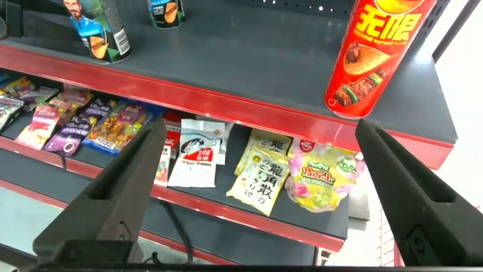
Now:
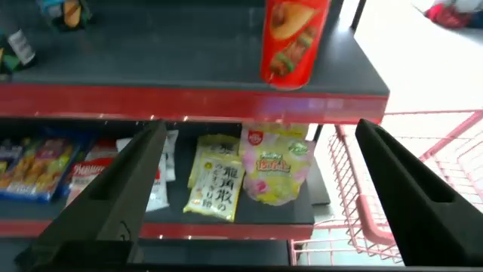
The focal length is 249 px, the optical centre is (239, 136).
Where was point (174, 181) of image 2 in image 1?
[224, 166]
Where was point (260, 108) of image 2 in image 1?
[317, 129]
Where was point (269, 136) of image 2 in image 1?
[321, 146]
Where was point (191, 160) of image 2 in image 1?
[242, 150]
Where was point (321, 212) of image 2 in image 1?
[357, 227]
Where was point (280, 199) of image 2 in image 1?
[318, 206]
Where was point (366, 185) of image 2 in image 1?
hidden
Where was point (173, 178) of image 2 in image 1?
[223, 163]
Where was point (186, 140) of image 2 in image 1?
[241, 129]
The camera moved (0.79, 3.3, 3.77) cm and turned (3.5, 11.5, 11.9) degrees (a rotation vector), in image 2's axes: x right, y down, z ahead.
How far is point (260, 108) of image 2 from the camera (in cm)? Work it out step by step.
Match in image 1: (317, 129)
Lens distortion: small
Corrected for the turn = (317, 129) rotated by (-3.5, -11.5, -11.9) degrees = (264, 134)
Shift in y = 134 − 108 = 26 px
Pixels from centre = 134 − 136 = -2 px
Depth = (focal length × move down − pixels from centre × move ahead) ÷ shift = (249 × 3.3 − (-2) × 3.77) ÷ 26 = (821.7 − (-7.54)) ÷ 26 = 829.24 ÷ 26 = 31.9 cm
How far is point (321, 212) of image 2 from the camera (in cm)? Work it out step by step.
Match in image 1: (357, 227)
Lens distortion: small
Corrected for the turn = (357, 227) rotated by (-3.5, -11.5, -11.9) degrees = (319, 217)
Shift in y = 217 − 212 = 5 px, too small to triangulate
Depth by eye ≈ 117.0 cm
